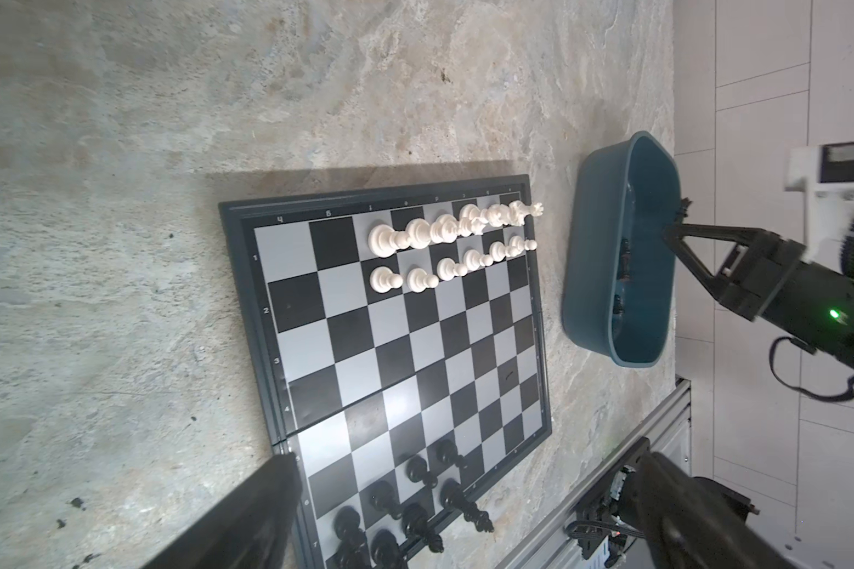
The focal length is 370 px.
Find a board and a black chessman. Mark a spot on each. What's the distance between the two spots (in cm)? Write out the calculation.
Board: at (389, 373), depth ≈ 25.2 cm
Black chessman: at (454, 501), depth ≈ 28.2 cm
Gap in the image plane ≈ 10.9 cm
Depth gap = 28.2 − 25.2 = 3.0 cm
Distance = √(gap in the image plane² + depth gap²) = √(10.9² + 3.0²) = 11.3 cm
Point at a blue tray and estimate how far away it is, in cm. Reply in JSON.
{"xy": [645, 204], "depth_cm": 52.0}
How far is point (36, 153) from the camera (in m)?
0.158
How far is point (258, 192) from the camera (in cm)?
21.4
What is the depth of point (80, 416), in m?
0.169
